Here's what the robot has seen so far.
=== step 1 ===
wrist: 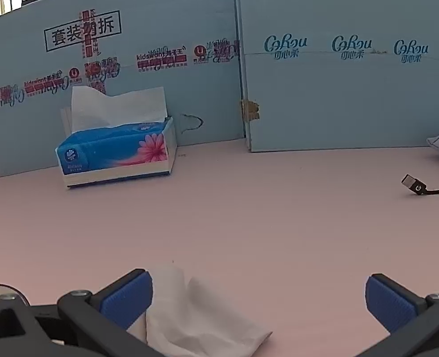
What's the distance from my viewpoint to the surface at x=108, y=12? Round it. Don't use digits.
Seventeen inches

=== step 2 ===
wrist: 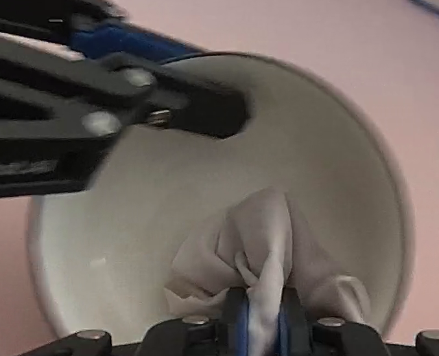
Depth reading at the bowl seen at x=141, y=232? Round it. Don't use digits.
Six inches

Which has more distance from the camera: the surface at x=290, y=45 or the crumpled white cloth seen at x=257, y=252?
The surface at x=290, y=45

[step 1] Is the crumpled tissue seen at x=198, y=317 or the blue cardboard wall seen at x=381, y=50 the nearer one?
The crumpled tissue

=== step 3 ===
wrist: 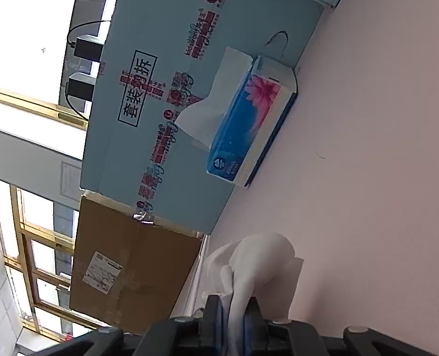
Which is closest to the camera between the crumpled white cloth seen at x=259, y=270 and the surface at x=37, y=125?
The crumpled white cloth seen at x=259, y=270

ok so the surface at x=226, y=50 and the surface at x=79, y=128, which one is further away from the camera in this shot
The surface at x=79, y=128

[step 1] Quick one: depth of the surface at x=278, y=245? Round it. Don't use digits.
Eleven inches

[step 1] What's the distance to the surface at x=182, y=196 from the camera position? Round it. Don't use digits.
Fifteen inches

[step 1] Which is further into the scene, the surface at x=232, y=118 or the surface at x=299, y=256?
The surface at x=232, y=118

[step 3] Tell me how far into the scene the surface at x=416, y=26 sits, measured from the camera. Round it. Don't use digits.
Seven inches

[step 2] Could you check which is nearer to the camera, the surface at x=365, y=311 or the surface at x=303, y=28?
The surface at x=365, y=311

